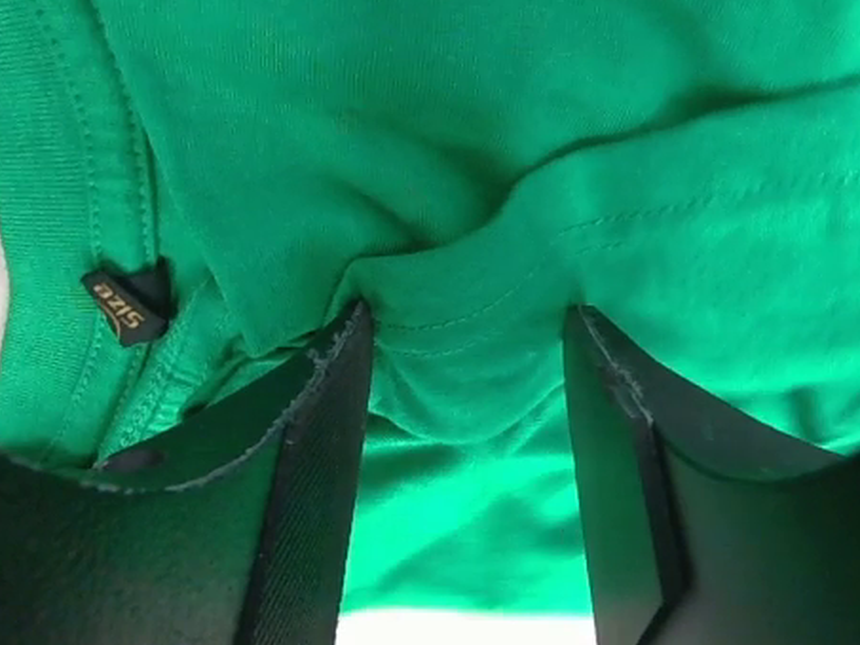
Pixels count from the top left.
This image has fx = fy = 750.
is the collar located at column 54, row 150 more right than the gripper fingers
(yes/no)

No

Determine the axial distance between the fingertips and the collar located at column 54, row 150.

1.0 centimetres

